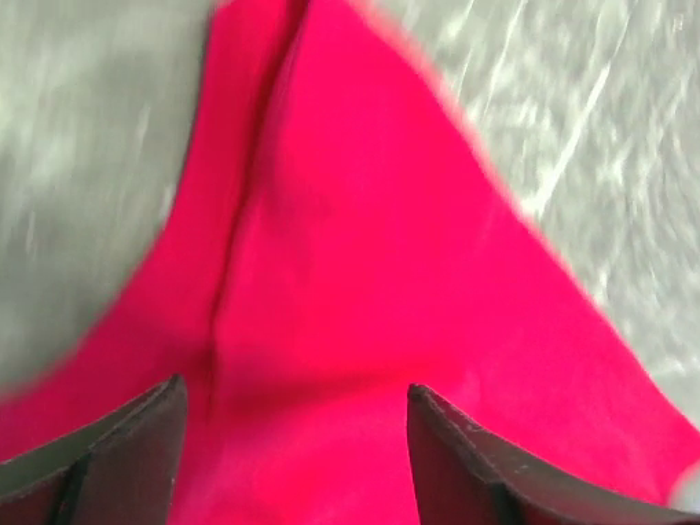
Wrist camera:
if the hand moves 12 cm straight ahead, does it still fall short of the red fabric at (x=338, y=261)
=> No.
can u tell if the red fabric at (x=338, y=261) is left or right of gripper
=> Right.
